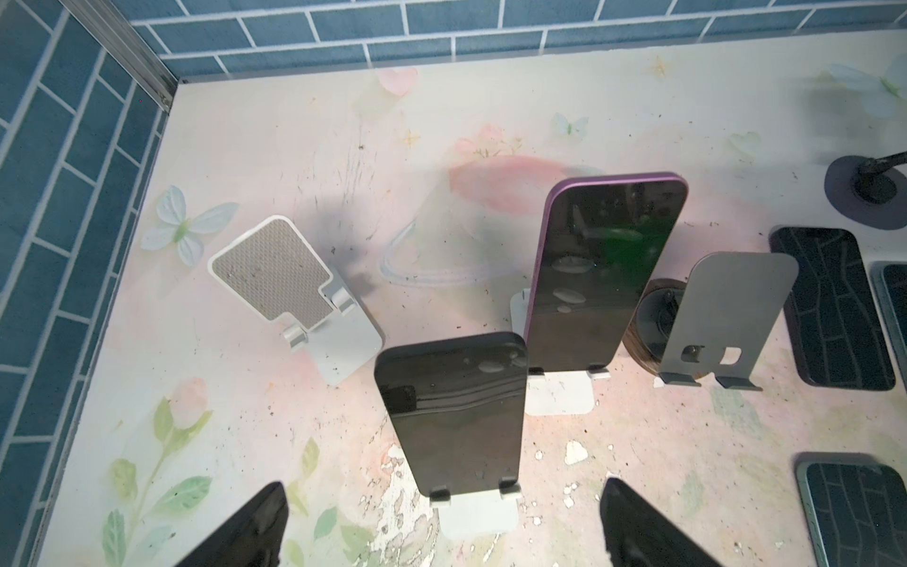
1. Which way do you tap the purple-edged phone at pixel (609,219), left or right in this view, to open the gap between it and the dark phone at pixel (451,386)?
right
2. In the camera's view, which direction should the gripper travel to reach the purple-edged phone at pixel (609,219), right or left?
right
